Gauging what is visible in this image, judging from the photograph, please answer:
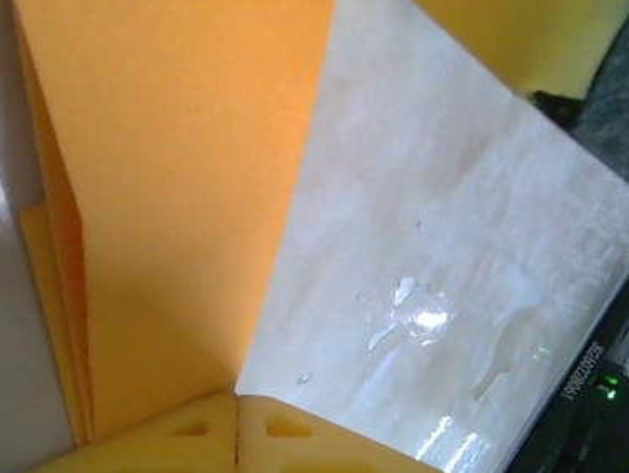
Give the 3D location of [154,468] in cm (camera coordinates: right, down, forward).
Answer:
(-1.8, 2.6, 7.2)

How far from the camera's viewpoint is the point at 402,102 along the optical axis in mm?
109

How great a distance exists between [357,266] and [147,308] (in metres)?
0.050

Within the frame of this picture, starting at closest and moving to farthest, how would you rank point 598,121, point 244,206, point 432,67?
point 598,121 → point 244,206 → point 432,67

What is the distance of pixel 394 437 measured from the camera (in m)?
0.163

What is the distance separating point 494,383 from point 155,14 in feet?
0.625

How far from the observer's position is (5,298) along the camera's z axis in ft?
0.195

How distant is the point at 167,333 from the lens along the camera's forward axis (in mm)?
78

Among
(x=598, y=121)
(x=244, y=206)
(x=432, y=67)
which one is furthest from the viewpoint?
(x=432, y=67)

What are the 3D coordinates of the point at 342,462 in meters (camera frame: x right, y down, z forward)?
(0.003, 0.025, 0.075)

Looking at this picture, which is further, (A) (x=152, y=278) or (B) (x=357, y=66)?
(B) (x=357, y=66)

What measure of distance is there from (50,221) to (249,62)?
0.095ft

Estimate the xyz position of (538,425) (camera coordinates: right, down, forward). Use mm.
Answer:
(99, 84, 314)

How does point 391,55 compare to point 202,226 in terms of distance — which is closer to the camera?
point 202,226

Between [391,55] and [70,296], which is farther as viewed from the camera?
[391,55]

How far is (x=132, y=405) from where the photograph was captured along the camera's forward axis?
7.8cm

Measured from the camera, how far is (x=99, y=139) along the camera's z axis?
61 mm

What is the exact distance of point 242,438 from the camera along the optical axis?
0.079 meters

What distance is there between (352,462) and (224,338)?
0.076 ft

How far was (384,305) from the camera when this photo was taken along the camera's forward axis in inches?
5.17

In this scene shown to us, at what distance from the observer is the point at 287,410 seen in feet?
0.285

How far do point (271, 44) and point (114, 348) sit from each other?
0.039 metres
